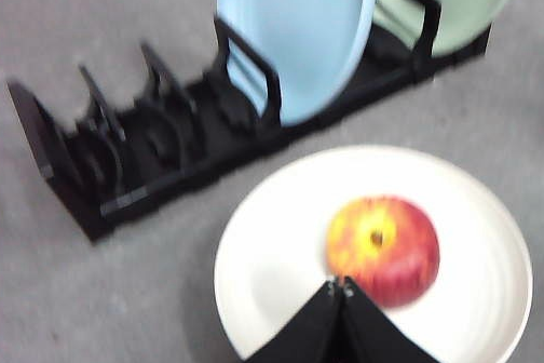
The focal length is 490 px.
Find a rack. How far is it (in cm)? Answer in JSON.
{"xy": [128, 160], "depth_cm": 39.1}
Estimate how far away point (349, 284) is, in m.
0.124
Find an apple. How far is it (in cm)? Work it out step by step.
Pixel: (382, 244)
Opposite edges: (337, 213), (434, 281)
Span in the image = √((434 − 337)² + (281 − 213)²) = 118 px
Actual span ≈ 8.1 cm
Distance from the camera = focal length × actual span ÷ span in the image = 490 × 8.1 ÷ 118 = 33.6 cm
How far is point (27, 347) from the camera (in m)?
0.317
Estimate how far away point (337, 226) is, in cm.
33.8
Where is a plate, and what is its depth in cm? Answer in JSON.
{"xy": [468, 320], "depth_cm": 30.6}
